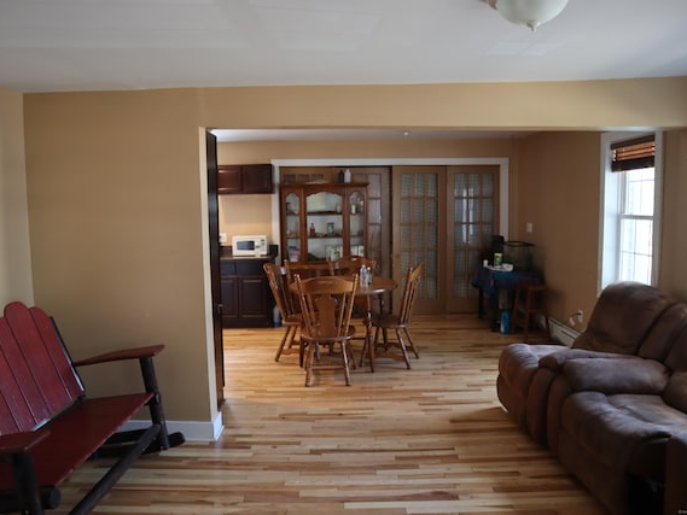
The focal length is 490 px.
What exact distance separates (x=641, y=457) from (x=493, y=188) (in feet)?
16.0

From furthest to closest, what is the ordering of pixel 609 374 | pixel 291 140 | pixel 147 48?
pixel 291 140 → pixel 609 374 → pixel 147 48

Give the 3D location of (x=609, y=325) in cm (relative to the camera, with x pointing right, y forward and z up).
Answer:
(184, 343, -47)

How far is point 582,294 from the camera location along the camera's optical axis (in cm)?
483

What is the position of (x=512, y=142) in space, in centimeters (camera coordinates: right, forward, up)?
(225, 657, 153)

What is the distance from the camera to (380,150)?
257 inches

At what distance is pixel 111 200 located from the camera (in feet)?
10.3

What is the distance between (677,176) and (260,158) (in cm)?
467

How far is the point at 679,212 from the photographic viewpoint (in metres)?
3.38

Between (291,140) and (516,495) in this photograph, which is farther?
(291,140)

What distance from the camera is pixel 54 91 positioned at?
308cm

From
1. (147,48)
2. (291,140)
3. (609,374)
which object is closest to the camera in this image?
(147,48)

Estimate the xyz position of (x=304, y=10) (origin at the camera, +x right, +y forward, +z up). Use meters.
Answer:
(-0.16, 1.99, 1.01)

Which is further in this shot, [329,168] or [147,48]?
[329,168]

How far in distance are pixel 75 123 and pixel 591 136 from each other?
14.1 ft

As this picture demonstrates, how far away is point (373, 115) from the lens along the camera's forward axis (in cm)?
317

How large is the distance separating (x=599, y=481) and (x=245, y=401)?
252cm

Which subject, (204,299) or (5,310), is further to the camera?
(204,299)

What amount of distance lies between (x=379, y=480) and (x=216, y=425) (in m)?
1.20

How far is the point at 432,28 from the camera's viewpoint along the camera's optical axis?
221 cm

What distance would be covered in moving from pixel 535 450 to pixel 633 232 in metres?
2.23

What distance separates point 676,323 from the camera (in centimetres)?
301

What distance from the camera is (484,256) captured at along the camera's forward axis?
22.1ft
